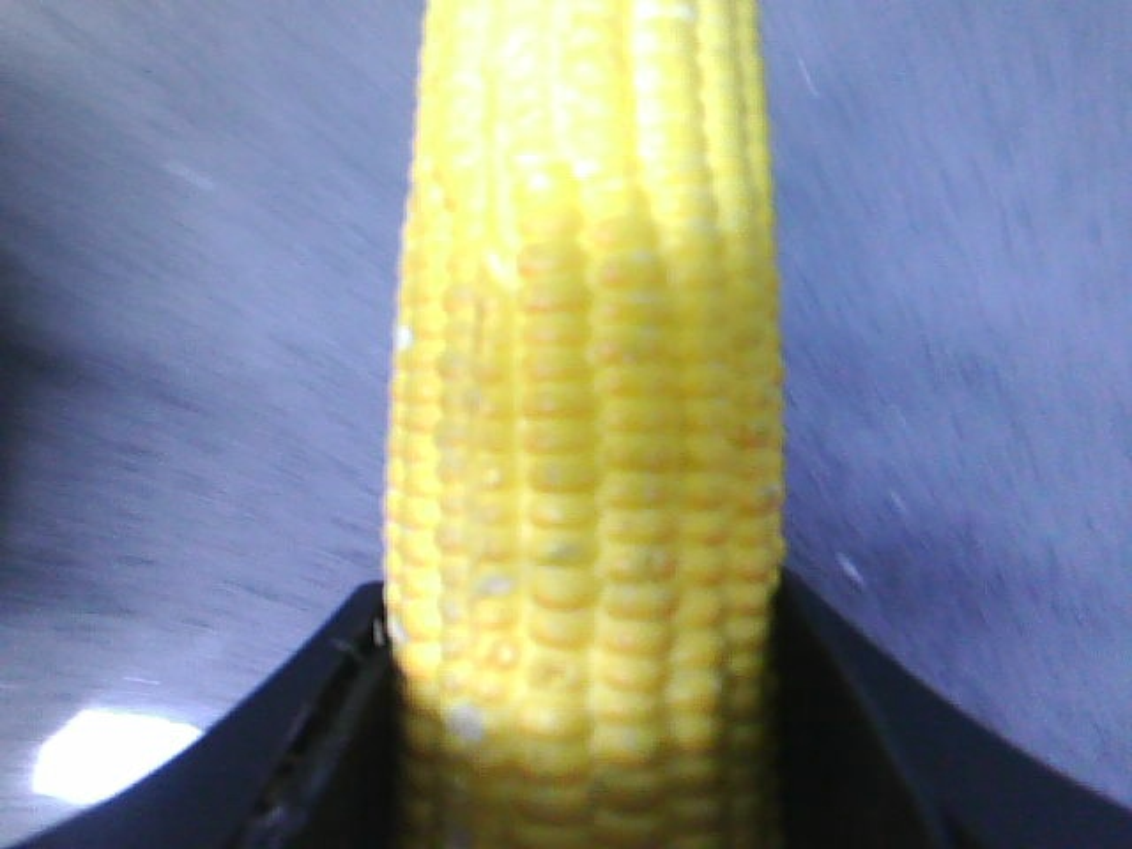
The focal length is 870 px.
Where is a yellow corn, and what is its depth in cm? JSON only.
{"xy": [584, 487], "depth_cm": 8.4}
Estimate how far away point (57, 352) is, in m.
0.28
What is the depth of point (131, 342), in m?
0.28
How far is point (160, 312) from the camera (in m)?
0.28
